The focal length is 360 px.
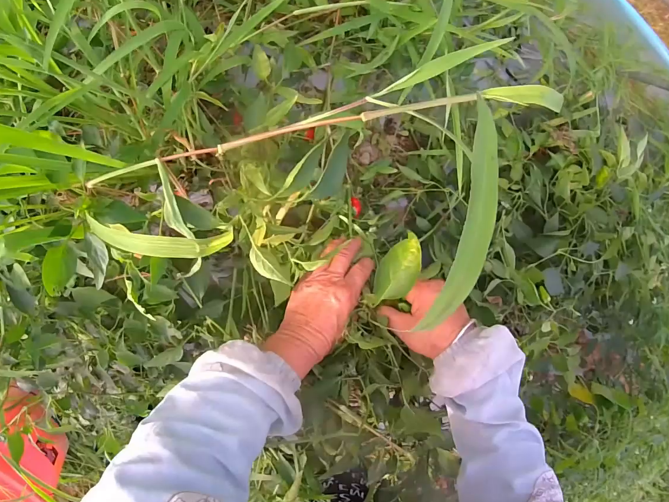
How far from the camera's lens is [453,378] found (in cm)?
31.8

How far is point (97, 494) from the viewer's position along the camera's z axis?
173 mm

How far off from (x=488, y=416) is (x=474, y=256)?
233 millimetres

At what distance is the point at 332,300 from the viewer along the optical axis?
38.1cm

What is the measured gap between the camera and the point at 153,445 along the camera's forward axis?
21.9 centimetres

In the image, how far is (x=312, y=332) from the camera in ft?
1.22

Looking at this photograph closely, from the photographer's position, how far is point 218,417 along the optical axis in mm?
272

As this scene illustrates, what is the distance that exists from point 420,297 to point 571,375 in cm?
39.8

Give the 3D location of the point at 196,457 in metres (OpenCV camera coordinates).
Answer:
(-0.098, 0.158, 0.228)

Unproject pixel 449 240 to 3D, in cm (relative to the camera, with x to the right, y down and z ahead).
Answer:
(18.9, -1.7, 57.1)

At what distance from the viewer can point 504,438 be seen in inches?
10.96

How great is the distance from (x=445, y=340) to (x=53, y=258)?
13.95 inches

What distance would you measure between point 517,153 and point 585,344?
2.595 feet

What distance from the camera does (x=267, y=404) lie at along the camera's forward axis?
30.2cm

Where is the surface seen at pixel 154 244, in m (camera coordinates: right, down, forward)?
(-0.104, -0.004, 0.192)

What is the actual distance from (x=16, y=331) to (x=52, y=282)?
8.55 inches

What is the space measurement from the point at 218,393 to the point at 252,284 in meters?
0.20

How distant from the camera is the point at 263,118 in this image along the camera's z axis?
1.155 ft
